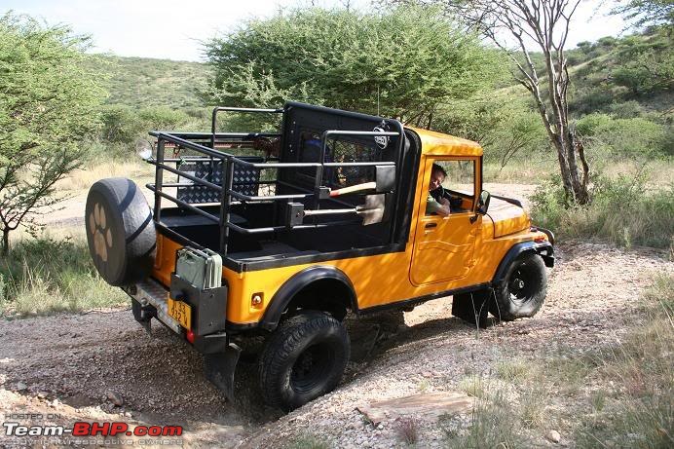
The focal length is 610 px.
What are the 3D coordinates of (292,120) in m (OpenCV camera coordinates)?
(-0.42, -1.00, 5.80)

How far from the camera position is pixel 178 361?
5094 millimetres

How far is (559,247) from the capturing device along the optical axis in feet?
29.7

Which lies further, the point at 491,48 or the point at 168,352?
the point at 491,48

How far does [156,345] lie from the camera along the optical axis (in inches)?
209

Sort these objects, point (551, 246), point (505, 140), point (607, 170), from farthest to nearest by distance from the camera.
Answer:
point (505, 140), point (607, 170), point (551, 246)

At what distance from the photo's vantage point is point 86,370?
15.5 feet

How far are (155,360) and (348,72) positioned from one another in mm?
8081

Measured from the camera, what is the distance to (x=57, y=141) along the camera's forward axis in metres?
9.89

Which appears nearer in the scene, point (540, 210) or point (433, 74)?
point (540, 210)

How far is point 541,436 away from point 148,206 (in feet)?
9.90

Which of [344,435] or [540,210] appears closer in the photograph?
[344,435]

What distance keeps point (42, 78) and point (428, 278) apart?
278 inches

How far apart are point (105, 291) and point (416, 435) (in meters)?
4.78

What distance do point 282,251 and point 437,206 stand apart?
1.52m

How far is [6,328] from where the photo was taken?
228 inches

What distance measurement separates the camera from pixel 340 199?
518 centimetres

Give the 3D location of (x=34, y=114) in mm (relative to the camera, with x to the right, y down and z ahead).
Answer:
(-4633, -1686, 9297)

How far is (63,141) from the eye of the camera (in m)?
10.3

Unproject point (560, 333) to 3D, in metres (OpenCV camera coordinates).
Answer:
(1.96, 0.96, 5.32)

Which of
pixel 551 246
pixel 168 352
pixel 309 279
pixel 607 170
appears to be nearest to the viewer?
pixel 309 279

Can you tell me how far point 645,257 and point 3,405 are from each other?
7424 mm

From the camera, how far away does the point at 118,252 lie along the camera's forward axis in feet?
14.5
